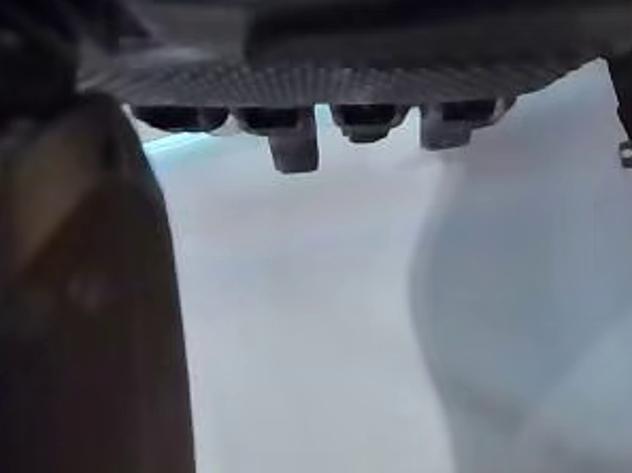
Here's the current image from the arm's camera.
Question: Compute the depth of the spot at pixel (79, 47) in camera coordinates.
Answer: Around 6.1 centimeters

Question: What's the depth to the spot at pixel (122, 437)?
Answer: Around 6.5 centimeters

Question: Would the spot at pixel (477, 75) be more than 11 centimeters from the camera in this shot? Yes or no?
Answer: No

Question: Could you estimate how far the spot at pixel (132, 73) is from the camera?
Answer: Around 6.8 centimeters

